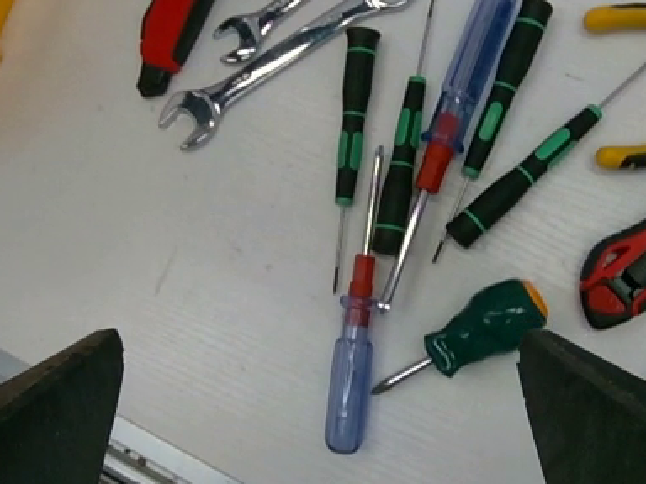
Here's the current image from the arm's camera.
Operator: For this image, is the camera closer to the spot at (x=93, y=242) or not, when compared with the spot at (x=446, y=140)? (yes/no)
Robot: no
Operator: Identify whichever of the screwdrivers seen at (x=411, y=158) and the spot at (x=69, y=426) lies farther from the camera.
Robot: the screwdrivers seen at (x=411, y=158)
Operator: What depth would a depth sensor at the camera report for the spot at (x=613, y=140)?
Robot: 336 mm
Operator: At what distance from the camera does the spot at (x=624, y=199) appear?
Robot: 331 mm
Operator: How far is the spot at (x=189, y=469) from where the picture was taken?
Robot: 370 mm
